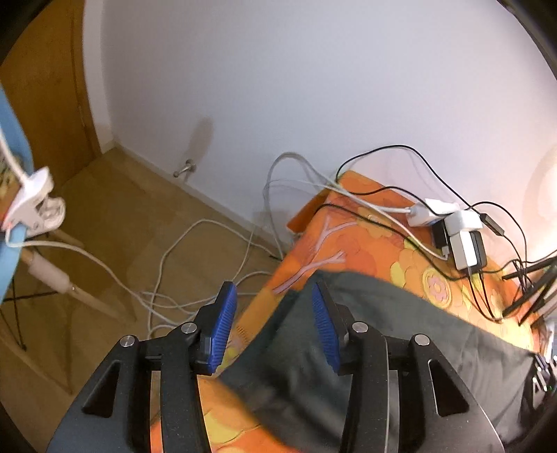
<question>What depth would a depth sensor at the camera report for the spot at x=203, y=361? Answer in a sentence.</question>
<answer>Looking through the camera, the spot at x=203, y=361 is about 61 mm away.</answer>
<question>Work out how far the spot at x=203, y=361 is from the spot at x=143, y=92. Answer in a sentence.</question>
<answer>The segment joining the spot at x=203, y=361 and the spot at x=143, y=92 has a length of 841 mm.</answer>
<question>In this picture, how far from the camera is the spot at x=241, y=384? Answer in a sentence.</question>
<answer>The camera sees the spot at x=241, y=384 at a depth of 132 mm.</answer>
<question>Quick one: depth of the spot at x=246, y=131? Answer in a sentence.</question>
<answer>Along the camera's viewing axis, the spot at x=246, y=131 is 452 mm out.</answer>
